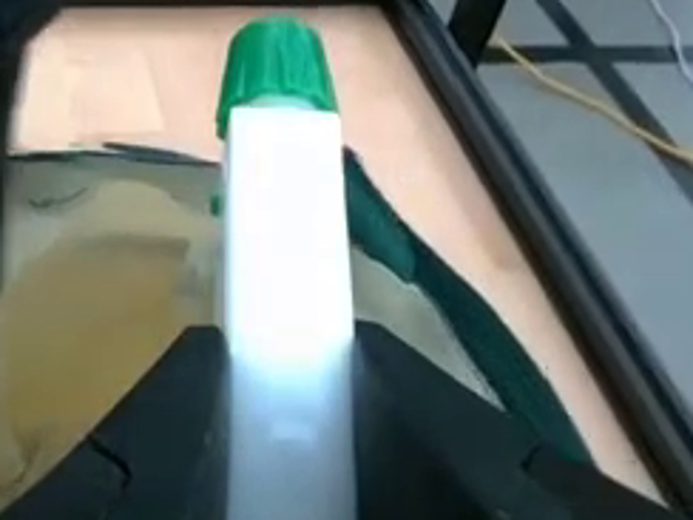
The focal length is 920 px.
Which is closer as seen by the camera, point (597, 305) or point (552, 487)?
point (552, 487)

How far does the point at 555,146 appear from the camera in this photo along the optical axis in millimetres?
1971

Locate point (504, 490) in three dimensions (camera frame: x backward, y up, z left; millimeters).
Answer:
(-70, -16, -11)

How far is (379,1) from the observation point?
1.928 ft

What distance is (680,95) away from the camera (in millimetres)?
2210

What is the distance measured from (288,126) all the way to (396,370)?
0.040 metres

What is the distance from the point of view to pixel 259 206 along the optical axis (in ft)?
0.363

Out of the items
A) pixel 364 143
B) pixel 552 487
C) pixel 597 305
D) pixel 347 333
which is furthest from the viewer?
pixel 364 143

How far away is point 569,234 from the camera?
45.6cm

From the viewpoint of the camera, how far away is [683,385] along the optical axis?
63.48 inches

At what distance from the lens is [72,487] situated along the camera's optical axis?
6.5 centimetres

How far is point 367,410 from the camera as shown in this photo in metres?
0.092

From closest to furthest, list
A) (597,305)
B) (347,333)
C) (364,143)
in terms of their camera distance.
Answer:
(347,333) → (597,305) → (364,143)

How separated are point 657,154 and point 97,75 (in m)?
1.727

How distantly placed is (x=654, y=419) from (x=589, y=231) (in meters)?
1.452

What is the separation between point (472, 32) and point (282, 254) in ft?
1.796

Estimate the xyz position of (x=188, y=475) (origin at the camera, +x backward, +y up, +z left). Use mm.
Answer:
(-68, -16, 12)

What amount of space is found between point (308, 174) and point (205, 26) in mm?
449

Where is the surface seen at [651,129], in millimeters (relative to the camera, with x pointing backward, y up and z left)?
(-2085, 283, -636)

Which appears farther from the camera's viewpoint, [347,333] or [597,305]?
[597,305]

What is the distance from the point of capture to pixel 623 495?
71 mm

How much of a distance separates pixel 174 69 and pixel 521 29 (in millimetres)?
1873
